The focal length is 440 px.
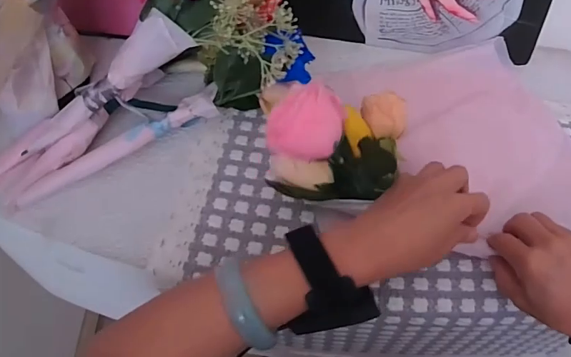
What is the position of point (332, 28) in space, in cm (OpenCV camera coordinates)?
(5.7, -19.1, 53.7)

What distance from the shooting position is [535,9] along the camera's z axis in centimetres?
44.7

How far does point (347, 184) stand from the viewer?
0.37 m

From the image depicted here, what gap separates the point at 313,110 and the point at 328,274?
0.393 feet

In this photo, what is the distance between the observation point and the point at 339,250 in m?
0.29

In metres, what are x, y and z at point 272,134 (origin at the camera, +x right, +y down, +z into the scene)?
(-0.009, -0.032, 0.324)

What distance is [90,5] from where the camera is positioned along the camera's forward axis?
1.722 ft

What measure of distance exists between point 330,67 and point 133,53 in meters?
0.26

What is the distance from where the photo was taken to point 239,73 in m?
0.41

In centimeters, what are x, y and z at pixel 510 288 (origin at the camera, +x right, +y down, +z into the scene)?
(17.1, 9.6, 31.3)

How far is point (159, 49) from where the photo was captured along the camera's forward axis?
0.39 meters

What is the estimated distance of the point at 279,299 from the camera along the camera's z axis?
0.28 m

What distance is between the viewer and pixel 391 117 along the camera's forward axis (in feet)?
1.20

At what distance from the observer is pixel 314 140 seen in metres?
0.32
